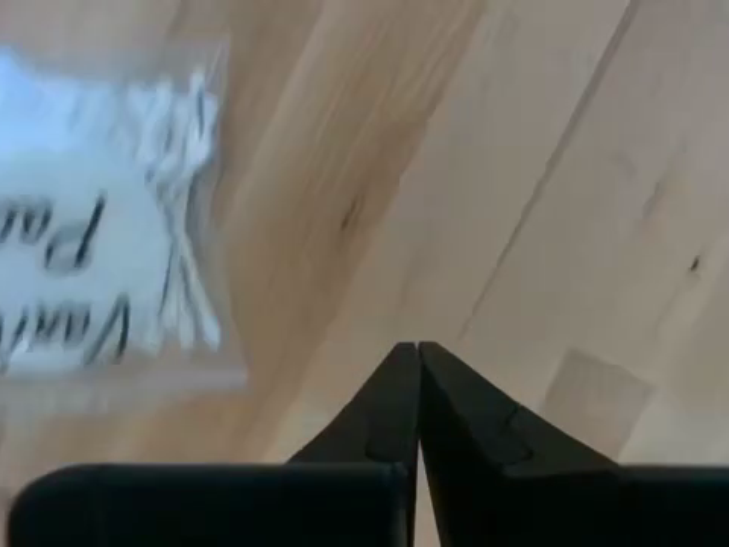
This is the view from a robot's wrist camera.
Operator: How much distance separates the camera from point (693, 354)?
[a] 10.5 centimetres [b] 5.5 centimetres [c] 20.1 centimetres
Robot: [c]
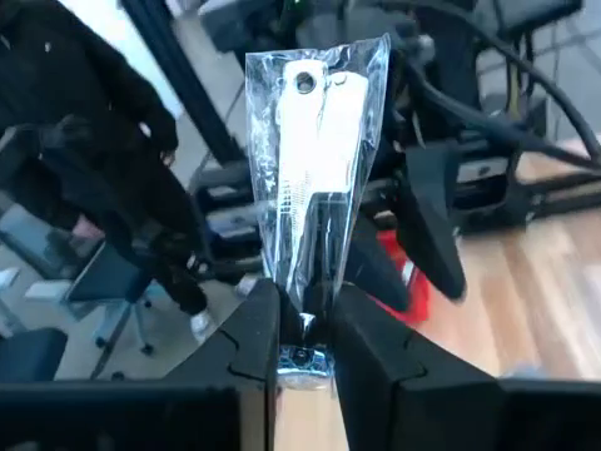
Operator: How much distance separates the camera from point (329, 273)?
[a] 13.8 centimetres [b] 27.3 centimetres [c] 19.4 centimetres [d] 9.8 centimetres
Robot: [d]
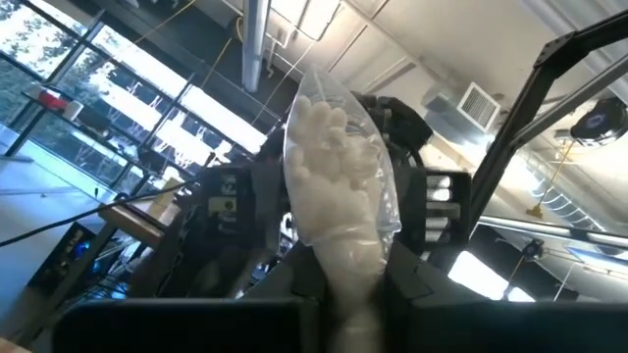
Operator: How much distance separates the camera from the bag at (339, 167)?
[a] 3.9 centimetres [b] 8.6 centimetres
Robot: [b]
